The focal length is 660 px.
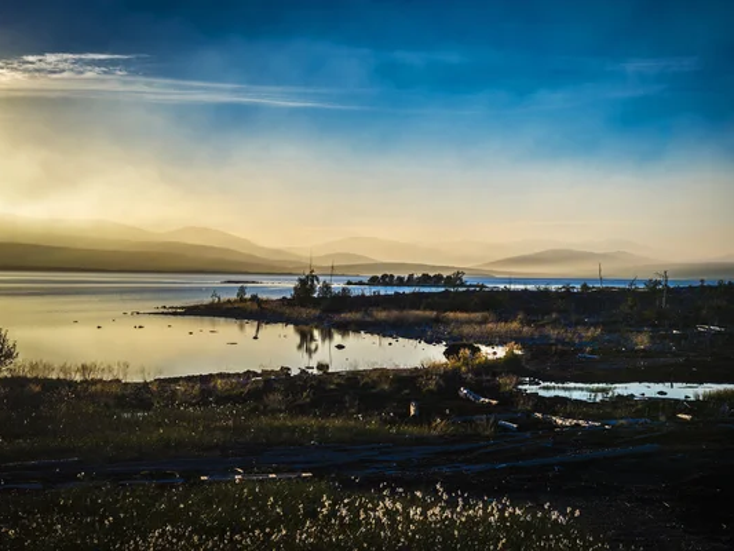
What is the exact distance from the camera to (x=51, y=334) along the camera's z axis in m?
64.9

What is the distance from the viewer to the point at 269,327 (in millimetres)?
75792

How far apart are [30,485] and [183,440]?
14.9 feet

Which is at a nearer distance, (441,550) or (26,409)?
(441,550)

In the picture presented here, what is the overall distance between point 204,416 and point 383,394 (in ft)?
29.9

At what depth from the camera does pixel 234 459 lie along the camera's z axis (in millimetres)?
15979

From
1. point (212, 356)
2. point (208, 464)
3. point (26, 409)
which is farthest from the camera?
point (212, 356)

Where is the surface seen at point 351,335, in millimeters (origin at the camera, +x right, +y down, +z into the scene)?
(-1507, 6002, 65742)

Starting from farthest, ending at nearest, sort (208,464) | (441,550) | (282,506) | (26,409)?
(26,409)
(208,464)
(282,506)
(441,550)

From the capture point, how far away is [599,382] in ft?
109

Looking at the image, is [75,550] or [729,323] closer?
[75,550]

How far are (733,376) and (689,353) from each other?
10.1m

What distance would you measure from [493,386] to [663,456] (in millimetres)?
13927

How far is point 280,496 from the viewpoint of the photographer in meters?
12.5

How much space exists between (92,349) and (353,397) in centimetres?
3400

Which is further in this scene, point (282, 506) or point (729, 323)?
point (729, 323)

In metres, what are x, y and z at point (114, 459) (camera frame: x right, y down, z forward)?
(-5.89, 4.30, 15.52)

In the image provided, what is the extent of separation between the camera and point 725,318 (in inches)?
2689

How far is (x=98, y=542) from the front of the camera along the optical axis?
9.85m

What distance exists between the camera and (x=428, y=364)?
41.0 meters

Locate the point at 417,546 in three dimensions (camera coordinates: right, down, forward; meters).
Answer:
(0.74, 3.91, 9.48)

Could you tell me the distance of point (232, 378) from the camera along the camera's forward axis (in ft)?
114

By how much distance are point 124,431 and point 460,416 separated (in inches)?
435
